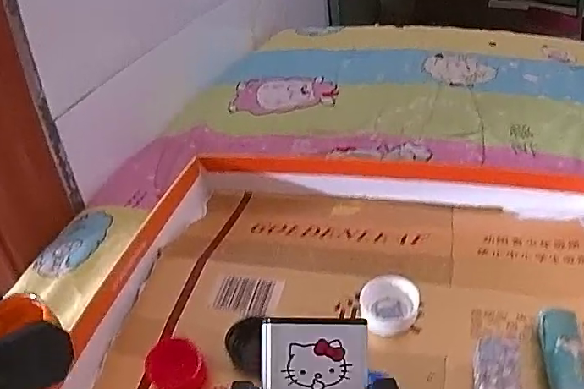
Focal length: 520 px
Is the teal tube's pixel column index in the image lower than the red cap located at 176,366's?
no

Which vertical edge of the picture, left or right, is furthest from the red cap located at 176,366?
right

A crop window starts centred on the image; to bring it closer to the teal tube, should it slide right or left?
right

Compared with the left side of the image, does the right side show more or less of the white cap located at 390,303?
more

